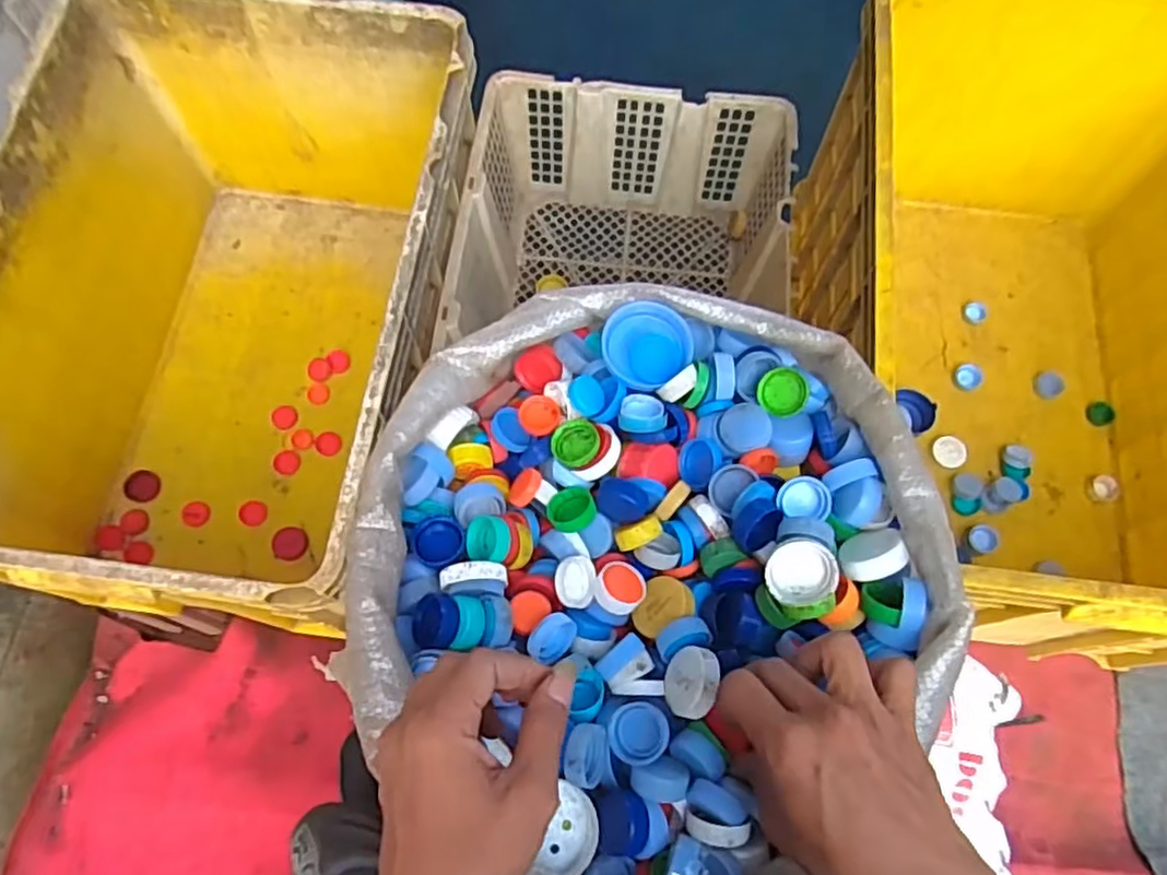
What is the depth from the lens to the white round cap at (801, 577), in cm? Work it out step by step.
Edge pixels: (763, 574), (839, 574)
Physical size parallel to the image plane: about 4.4 cm
Size in pixels = 839 - 763 = 76 px
Focal length: about 730 px
Depth = focal length * physical size / size in pixels = 730 * 4.4 / 76 = 42.3 cm
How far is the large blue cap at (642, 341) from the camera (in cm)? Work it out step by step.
Edge pixels: (600, 347), (694, 347)
Physical size parallel to the image plane: about 6.3 cm
Size in pixels = 694 - 600 = 94 px
Depth = focal length * physical size / size in pixels = 730 * 6.3 / 94 = 48.9 cm
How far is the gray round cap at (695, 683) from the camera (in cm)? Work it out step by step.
Edge pixels: (692, 645), (692, 720)
Physical size parallel to the image plane: about 4.3 cm
Size in pixels = 720 - 645 = 75 px
Depth = focal length * physical size / size in pixels = 730 * 4.3 / 75 = 41.9 cm
